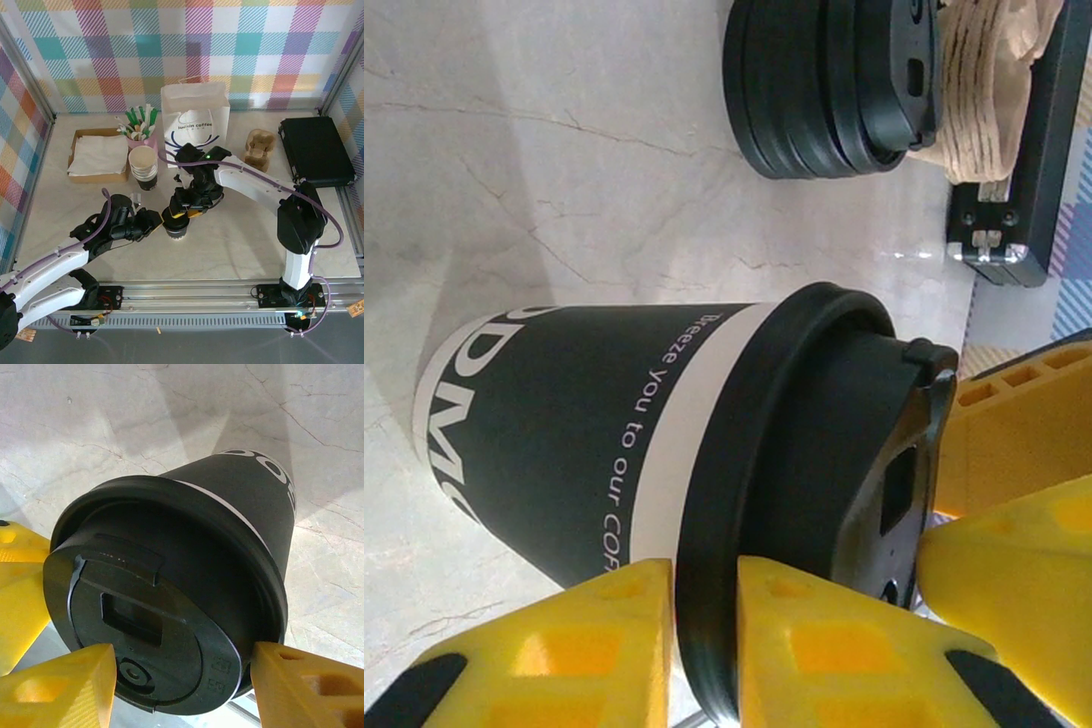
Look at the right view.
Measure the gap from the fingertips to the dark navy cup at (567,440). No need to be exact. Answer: 0.04 m
